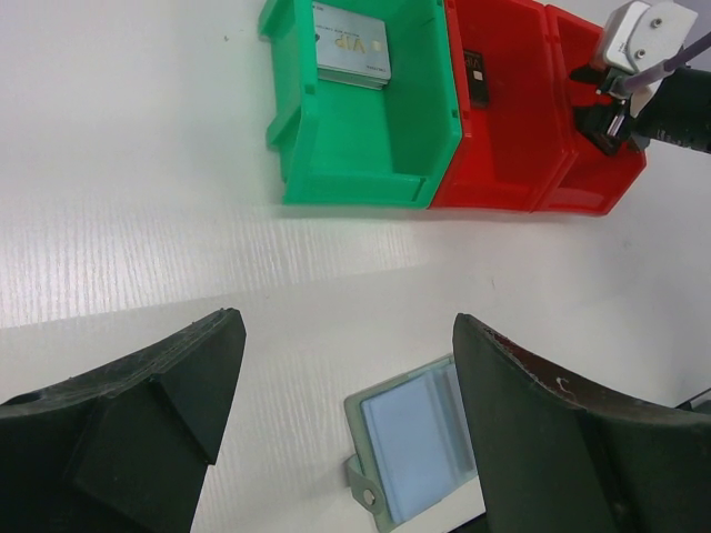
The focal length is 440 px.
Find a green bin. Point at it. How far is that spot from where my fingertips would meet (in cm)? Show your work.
Where the fingertips would meet: pixel (346, 318), depth ≈ 15.0 cm
Green bin: pixel (353, 144), depth ≈ 35.4 cm
Forward = object depth − fingertip depth = 35.4 − 15.0 = 20.4 cm
Right of the fingertips ≈ -0.1 cm
Down from the fingertips ≈ -11.9 cm
Total distance = √(forward² + right² + down²) = √(20.4² + (-0.1)² + (-11.9)²) = 23.6 cm
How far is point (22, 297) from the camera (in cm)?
24.0
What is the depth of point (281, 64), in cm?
30.2
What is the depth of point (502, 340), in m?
0.113
